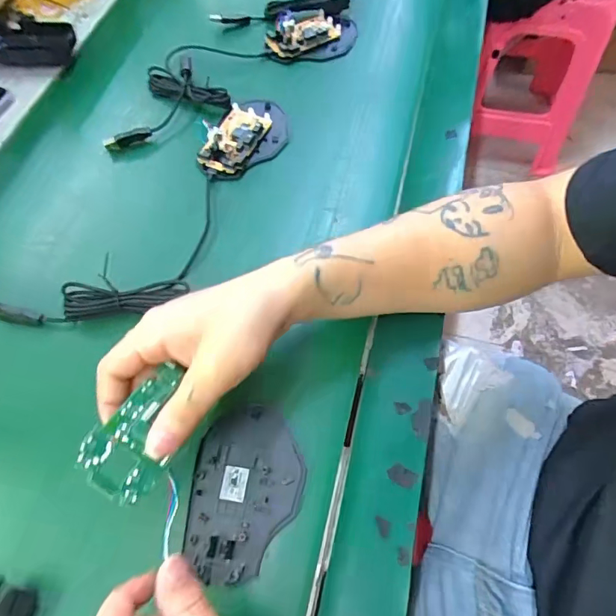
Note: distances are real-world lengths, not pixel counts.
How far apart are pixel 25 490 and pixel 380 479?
25.3 centimetres

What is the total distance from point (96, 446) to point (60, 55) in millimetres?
511

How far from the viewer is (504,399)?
470 mm

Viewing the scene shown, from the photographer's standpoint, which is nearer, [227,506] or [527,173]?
[227,506]

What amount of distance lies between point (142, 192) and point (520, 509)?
0.47m

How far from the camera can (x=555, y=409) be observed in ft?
1.50

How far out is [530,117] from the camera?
4.272 feet

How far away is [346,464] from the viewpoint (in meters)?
0.32

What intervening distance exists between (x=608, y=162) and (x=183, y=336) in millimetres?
298

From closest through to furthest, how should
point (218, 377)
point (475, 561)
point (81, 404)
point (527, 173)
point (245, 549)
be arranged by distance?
1. point (218, 377)
2. point (245, 549)
3. point (81, 404)
4. point (475, 561)
5. point (527, 173)

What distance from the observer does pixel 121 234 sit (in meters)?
0.48

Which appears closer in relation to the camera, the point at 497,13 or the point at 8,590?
the point at 8,590

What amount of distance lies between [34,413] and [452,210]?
13.99 inches

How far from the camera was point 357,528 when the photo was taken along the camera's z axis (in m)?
0.29

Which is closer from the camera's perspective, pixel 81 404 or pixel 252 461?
pixel 252 461

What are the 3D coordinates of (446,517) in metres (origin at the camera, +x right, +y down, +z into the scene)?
(0.136, 0.205, 0.448)

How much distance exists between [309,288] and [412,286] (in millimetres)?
76

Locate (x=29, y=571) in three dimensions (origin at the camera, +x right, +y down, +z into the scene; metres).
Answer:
(-0.181, 0.171, 0.298)

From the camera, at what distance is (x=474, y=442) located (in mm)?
461

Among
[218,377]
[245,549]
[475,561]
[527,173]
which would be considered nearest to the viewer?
[218,377]

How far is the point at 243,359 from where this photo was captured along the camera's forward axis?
26.5cm

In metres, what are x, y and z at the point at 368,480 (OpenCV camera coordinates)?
(0.041, 0.115, 0.307)

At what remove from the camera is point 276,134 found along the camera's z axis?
465 mm
